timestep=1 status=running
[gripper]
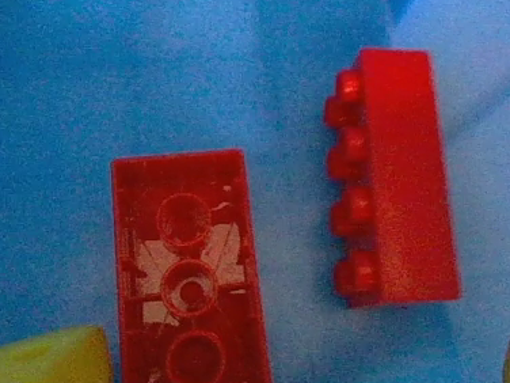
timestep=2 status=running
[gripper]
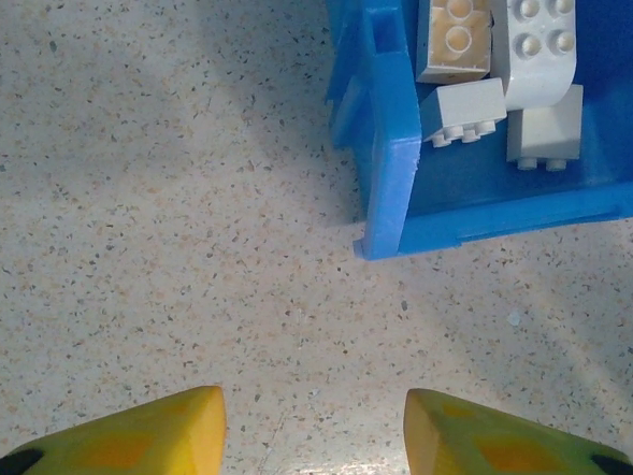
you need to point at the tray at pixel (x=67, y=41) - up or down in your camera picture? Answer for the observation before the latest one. up
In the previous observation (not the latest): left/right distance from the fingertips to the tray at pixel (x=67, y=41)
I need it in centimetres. left 7.1
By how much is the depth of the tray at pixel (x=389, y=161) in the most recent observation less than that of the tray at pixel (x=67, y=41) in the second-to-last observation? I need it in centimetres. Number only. 3.1
